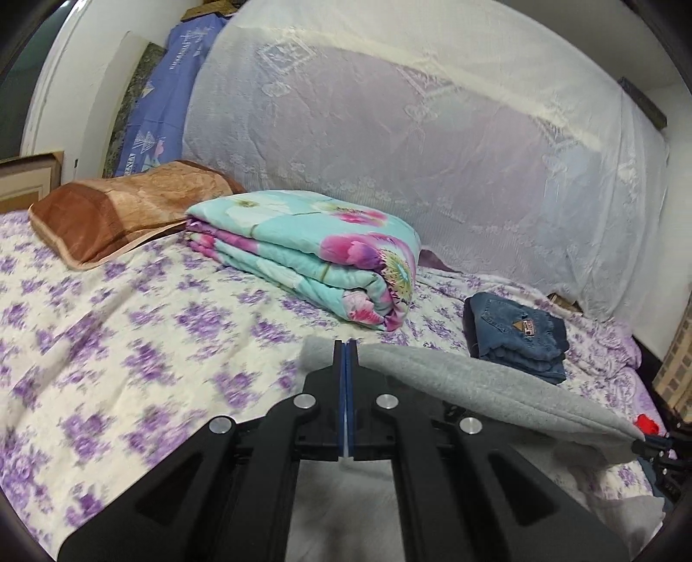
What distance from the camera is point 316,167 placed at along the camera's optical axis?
736 mm

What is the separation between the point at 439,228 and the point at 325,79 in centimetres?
56.4

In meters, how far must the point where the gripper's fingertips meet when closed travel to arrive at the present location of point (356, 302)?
0.25

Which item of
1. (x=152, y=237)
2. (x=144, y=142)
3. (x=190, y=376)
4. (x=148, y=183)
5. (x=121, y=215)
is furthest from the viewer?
(x=144, y=142)

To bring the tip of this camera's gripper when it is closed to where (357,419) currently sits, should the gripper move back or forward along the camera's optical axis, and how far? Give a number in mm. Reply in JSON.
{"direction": "back", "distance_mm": 58}

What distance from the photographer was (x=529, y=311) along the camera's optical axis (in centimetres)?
46.4

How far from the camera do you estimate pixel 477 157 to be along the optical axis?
0.63 meters

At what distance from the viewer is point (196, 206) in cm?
44.8

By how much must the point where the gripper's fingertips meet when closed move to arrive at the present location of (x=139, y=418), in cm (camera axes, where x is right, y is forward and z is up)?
(-16.0, 1.2, -7.1)

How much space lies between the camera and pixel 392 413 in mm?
71

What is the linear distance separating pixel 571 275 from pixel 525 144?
1.394ft

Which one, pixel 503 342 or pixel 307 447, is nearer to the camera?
pixel 307 447

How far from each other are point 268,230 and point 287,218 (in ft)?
0.17

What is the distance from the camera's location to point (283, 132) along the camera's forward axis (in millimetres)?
697

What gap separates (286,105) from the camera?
2.154 feet

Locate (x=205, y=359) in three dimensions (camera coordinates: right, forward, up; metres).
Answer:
(-0.139, 0.233, -0.076)

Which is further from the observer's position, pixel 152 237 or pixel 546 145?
pixel 546 145

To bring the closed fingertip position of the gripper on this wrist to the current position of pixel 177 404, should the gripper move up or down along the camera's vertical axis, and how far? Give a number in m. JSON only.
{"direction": "down", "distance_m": 0.066}

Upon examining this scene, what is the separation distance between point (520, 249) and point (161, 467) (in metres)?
0.85

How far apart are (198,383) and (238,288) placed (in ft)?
0.62

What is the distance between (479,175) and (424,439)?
0.77 meters

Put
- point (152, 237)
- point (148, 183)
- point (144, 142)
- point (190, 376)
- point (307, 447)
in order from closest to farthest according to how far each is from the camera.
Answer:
point (307, 447), point (190, 376), point (152, 237), point (148, 183), point (144, 142)

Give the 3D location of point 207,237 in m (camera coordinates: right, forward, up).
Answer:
(-0.251, 0.441, 0.085)

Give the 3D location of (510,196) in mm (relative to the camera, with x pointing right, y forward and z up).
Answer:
(484, 632, 252)

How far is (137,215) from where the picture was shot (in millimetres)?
369

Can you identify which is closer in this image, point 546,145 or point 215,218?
point 215,218

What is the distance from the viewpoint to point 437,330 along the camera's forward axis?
48.2 centimetres
